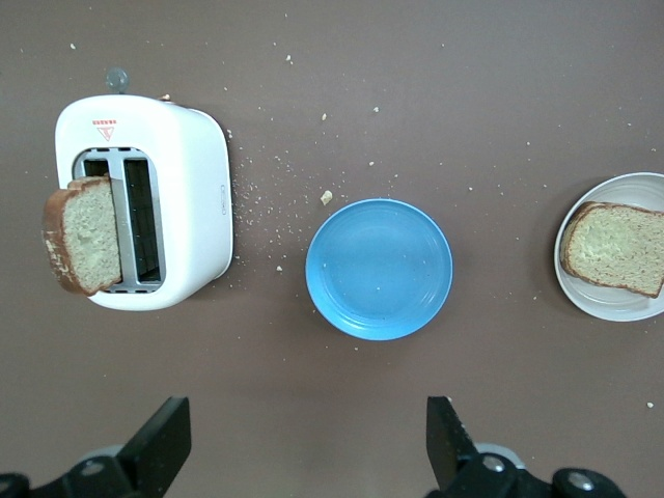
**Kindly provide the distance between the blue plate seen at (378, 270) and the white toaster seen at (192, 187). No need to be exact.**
That's roughly 0.27 m.

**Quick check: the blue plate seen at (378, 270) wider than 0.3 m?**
no

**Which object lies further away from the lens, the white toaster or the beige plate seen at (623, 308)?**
The beige plate is deeper.

